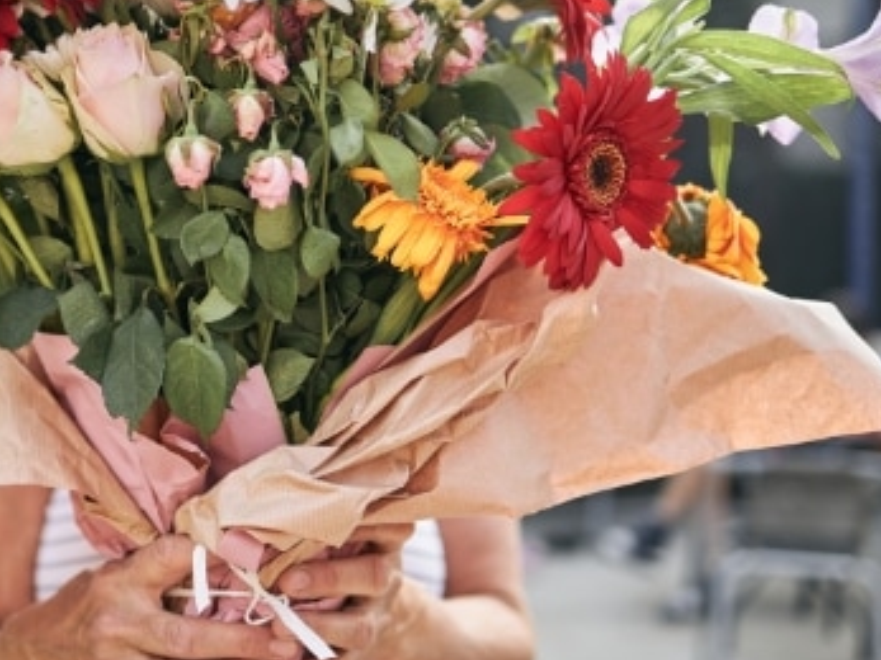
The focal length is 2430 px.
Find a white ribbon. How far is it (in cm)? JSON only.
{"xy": [257, 595], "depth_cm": 110.1}
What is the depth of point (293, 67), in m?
1.057
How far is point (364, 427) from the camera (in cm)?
107.6
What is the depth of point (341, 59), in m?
1.035
